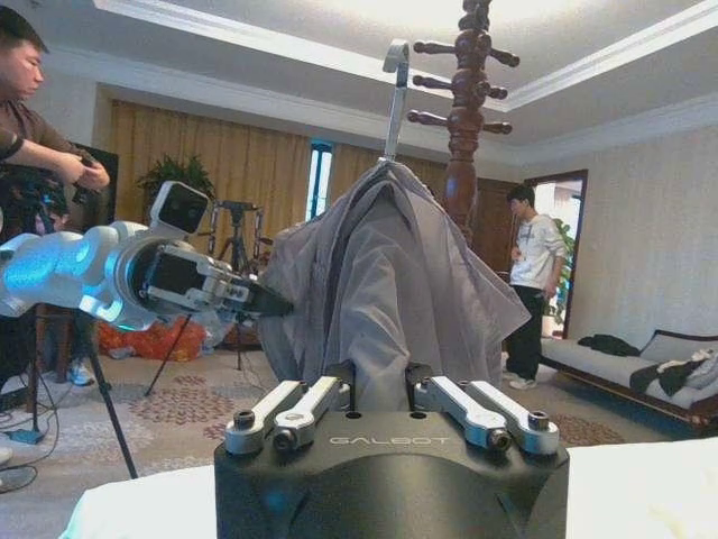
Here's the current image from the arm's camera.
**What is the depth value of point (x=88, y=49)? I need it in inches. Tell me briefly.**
Point (x=88, y=49) has a depth from the camera of 149.0 in.

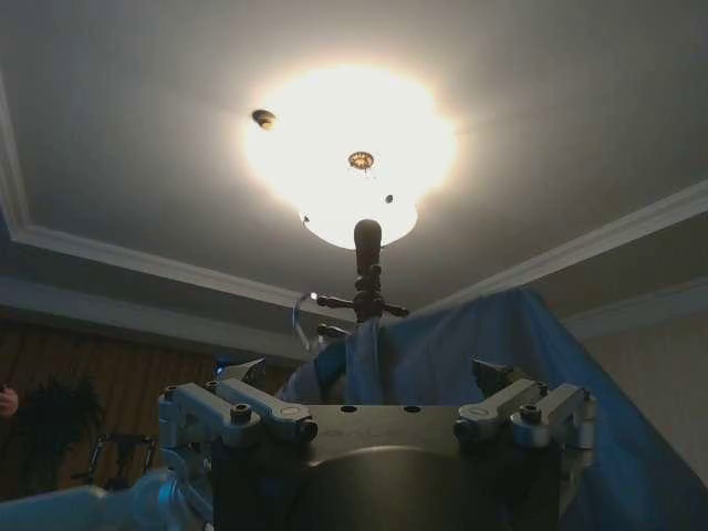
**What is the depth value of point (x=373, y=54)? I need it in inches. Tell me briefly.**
Point (x=373, y=54) has a depth from the camera of 69.5 in.

